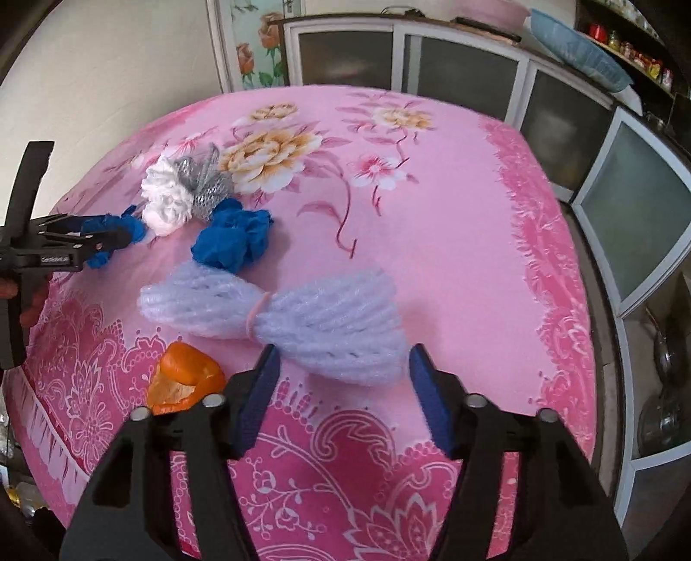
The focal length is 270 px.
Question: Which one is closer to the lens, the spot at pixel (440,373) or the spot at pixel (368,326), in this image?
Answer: spot at pixel (440,373)

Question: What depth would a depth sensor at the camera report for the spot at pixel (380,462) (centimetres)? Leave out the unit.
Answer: 11.2

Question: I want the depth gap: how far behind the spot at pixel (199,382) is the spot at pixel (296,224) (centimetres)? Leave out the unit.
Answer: 9.4

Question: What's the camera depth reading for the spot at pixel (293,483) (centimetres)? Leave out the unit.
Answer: 10.4

